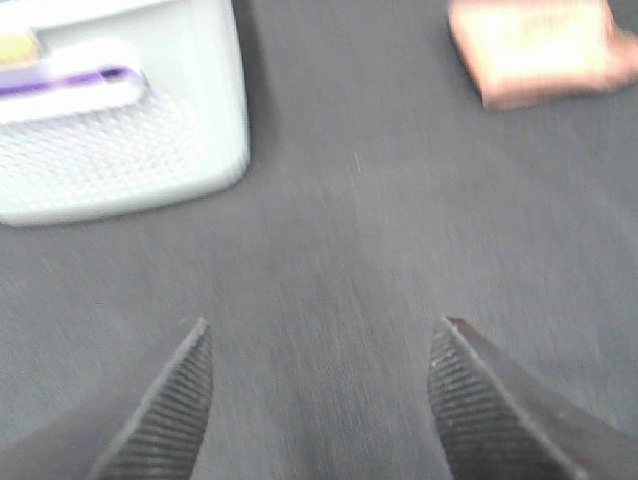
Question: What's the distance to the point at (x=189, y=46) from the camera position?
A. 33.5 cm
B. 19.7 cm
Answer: A. 33.5 cm

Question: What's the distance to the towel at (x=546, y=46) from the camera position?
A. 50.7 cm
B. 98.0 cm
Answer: A. 50.7 cm

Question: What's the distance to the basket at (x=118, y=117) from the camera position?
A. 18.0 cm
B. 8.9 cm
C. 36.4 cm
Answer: C. 36.4 cm

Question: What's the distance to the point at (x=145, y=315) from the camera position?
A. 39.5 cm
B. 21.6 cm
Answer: A. 39.5 cm

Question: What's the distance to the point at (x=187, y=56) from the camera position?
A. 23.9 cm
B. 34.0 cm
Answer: B. 34.0 cm

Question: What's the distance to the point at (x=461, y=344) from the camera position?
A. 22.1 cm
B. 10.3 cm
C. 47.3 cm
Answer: B. 10.3 cm

